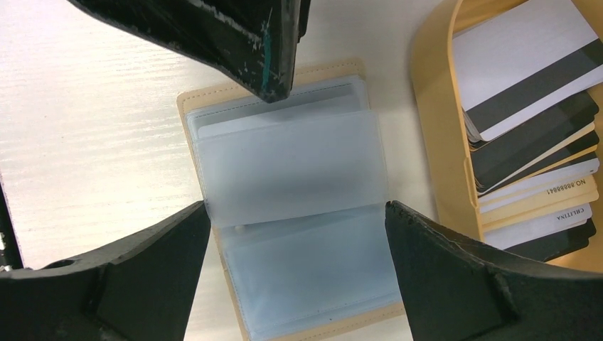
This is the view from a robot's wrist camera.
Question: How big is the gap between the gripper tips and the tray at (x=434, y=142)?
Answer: 84 mm

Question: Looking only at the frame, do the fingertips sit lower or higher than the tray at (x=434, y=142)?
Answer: lower

